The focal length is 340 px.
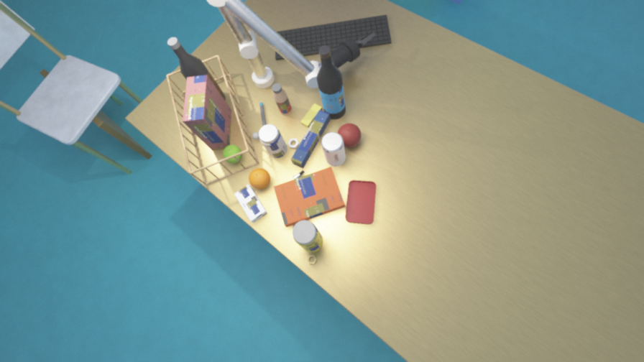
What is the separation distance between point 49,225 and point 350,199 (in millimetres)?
2015

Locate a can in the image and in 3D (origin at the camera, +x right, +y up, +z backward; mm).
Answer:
(333,149), at (35, 94, -1000)

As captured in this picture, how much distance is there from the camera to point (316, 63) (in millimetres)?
1098

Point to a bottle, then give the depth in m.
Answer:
(282, 100), 1.113 m

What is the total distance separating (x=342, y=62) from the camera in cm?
112.5

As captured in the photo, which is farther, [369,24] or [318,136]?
[369,24]

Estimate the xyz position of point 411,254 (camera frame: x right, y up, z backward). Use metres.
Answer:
(0.260, -0.214, -0.987)

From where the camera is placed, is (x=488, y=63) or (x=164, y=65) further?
(x=164, y=65)

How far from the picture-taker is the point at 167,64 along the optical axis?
7.783 feet

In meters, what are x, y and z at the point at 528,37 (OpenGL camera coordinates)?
(1.259, 0.874, -2.069)

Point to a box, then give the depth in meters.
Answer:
(310,138), 1.114 meters

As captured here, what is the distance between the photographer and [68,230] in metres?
2.03

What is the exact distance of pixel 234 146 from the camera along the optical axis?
3.703 ft

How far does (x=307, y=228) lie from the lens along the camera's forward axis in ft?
2.98

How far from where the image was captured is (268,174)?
1.09 m

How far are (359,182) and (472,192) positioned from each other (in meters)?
0.34

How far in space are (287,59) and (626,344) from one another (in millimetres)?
1183

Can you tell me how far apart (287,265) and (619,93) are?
2.04 meters

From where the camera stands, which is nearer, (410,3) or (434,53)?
(434,53)

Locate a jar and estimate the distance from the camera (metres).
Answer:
(307, 235), 0.902 metres

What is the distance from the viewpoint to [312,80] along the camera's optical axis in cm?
108.8
